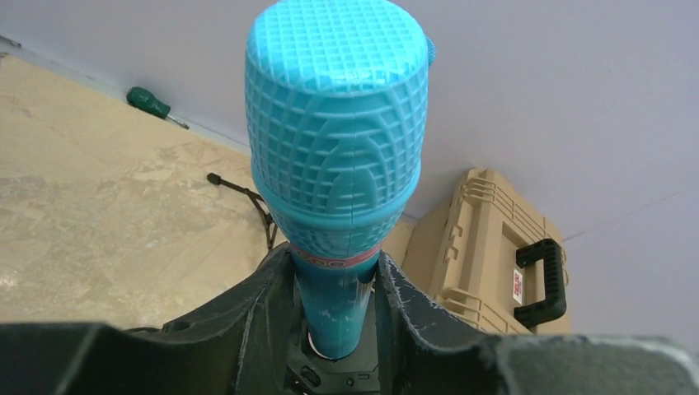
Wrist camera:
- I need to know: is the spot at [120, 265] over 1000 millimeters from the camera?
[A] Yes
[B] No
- [B] No
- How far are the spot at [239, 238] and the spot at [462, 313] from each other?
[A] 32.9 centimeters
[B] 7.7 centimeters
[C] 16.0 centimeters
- [A] 32.9 centimeters
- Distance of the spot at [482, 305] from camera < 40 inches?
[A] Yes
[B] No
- [A] Yes
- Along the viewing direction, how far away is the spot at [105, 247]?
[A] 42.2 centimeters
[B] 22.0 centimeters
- [A] 42.2 centimeters
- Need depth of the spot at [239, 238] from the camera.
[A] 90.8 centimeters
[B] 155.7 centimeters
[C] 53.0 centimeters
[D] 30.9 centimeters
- [C] 53.0 centimeters
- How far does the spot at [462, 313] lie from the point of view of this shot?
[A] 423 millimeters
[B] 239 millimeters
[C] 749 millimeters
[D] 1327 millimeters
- [A] 423 millimeters
